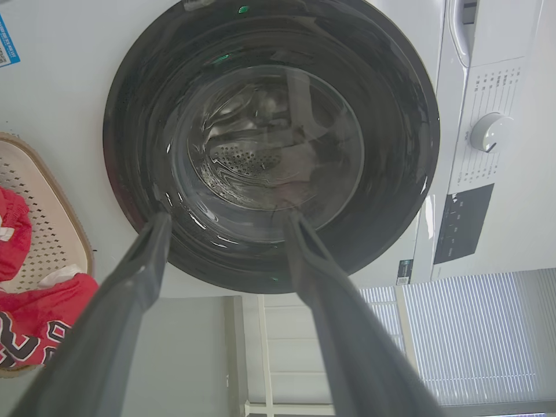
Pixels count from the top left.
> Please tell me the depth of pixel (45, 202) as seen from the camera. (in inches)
16.5
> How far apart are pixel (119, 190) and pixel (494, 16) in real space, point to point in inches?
22.7
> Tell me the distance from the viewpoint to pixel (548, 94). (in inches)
17.3
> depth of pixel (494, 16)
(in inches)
14.5
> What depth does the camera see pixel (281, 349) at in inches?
81.8
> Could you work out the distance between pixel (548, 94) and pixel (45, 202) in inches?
31.4
